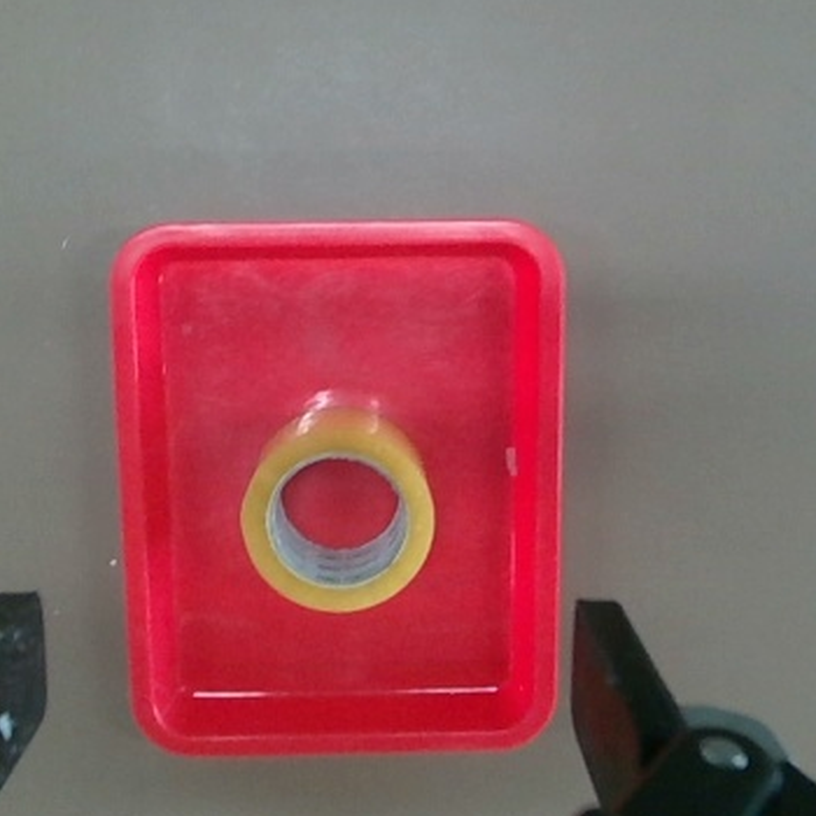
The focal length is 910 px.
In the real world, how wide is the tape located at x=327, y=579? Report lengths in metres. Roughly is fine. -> 0.11
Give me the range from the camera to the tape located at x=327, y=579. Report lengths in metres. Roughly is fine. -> 0.54
